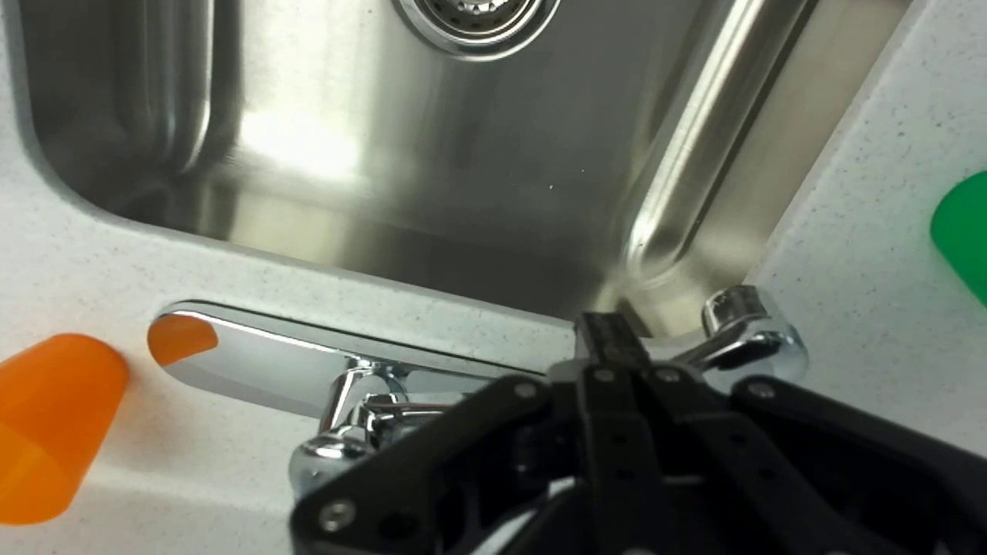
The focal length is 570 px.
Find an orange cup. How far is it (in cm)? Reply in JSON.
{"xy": [63, 378], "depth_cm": 29.4}
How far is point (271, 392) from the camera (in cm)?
33.6
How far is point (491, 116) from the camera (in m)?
0.414
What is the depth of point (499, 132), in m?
0.420
